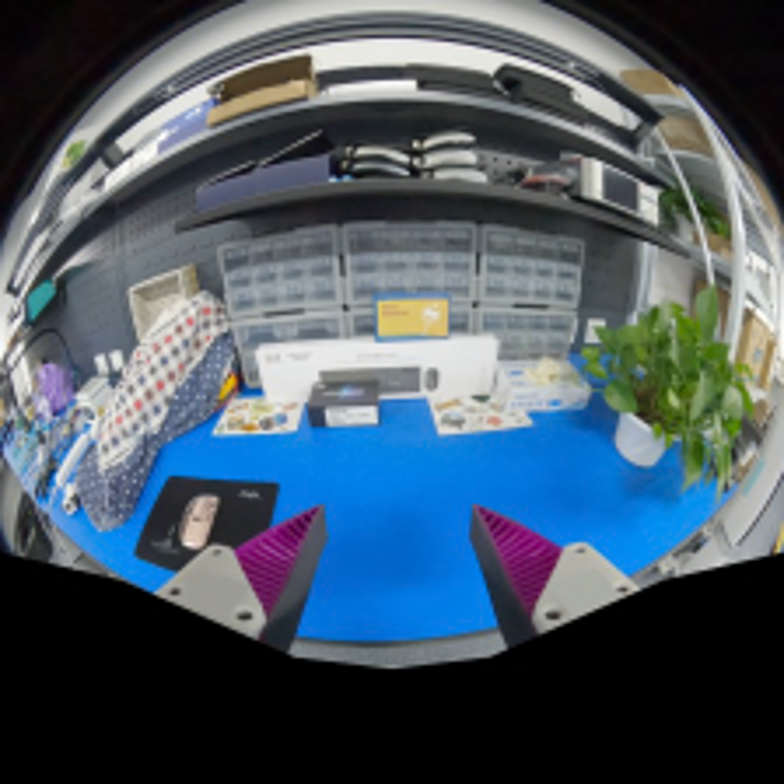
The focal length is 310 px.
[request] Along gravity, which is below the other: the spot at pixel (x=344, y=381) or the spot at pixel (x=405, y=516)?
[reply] The spot at pixel (x=405, y=516) is lower.
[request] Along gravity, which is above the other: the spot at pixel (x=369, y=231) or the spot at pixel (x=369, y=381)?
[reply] It's the spot at pixel (x=369, y=231).
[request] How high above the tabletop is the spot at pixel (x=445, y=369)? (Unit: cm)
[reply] It's 7.5 centimetres up.
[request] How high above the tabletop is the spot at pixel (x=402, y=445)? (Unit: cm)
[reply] It's 0.0 centimetres up.
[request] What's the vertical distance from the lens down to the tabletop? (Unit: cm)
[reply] It's 38.4 centimetres up.
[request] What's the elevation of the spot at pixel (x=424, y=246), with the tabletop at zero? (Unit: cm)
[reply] Its height is 33.4 centimetres.
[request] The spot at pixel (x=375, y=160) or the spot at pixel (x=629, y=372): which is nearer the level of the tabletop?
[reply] The spot at pixel (x=629, y=372) is lower.
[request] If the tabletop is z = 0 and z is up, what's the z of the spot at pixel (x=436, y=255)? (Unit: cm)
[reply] Its height is 31.4 centimetres.
